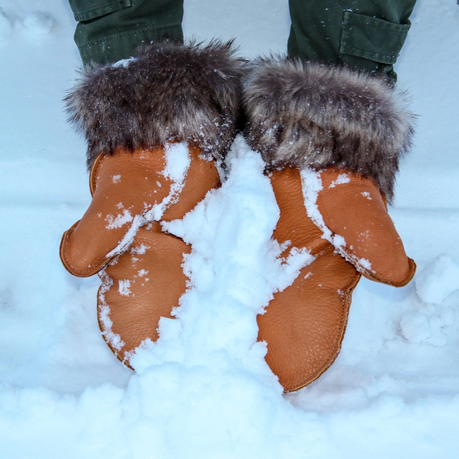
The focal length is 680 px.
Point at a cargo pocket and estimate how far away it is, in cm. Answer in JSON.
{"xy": [372, 37], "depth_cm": 72.0}
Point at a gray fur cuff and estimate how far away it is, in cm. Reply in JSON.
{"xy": [160, 98], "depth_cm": 64.5}
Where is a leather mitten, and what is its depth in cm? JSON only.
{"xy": [326, 199], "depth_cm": 64.7}
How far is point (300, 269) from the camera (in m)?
0.659
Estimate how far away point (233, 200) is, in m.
0.668
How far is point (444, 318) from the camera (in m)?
0.734
